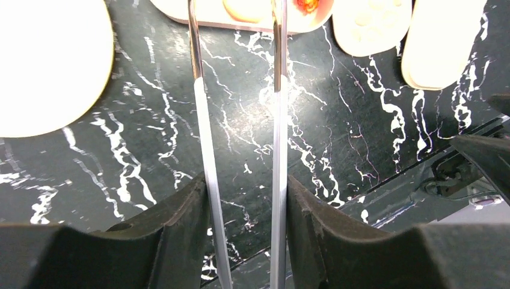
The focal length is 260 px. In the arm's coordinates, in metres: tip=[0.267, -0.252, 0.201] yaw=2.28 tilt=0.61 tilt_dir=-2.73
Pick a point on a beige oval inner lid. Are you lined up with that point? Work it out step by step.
Beige oval inner lid: at (55, 31)
Going straight down, the gripper lands at: (218, 118)
Offset right in the picture ≈ -0.160 m
Offset up in the picture ≈ 0.096 m
Picture right, in the arm's axes = (cos(yaw), sin(yaw)) = (cos(2.28), sin(2.28)) = (-0.651, 0.759)
Picture up, in the arm's axes = (-sin(yaw), cos(yaw)) = (-0.759, -0.651)
Move = offset right × picture right + offset up × picture up = -0.160 × (-0.651, 0.759) + 0.096 × (-0.759, -0.651) = (0.031, -0.184) m
New position = tip + move = (0.267, -0.252) + (0.031, -0.184) = (0.298, -0.436) m
Length of the move = √(0.031² + (-0.184)²) = 0.187 m
Lined up (within 0.02 m)? 0.187 ≥ 0.02, so no
